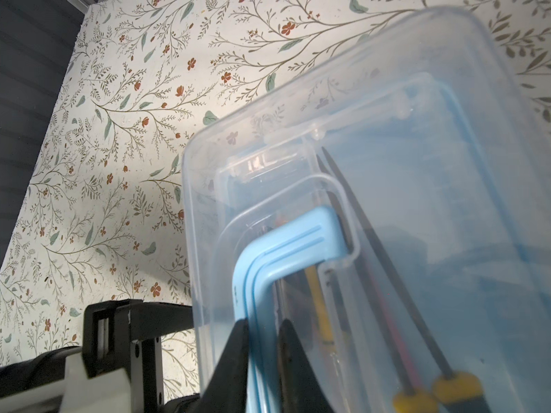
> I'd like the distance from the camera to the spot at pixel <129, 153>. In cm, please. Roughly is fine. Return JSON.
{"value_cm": 35}
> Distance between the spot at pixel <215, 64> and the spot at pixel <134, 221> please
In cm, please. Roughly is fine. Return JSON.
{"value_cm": 23}
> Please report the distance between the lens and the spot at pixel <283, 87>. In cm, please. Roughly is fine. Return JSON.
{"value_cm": 25}
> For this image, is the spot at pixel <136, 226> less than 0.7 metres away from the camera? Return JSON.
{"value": true}
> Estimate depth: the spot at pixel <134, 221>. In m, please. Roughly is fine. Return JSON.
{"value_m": 0.32}
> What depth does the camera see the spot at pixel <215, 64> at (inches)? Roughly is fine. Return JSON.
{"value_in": 12}
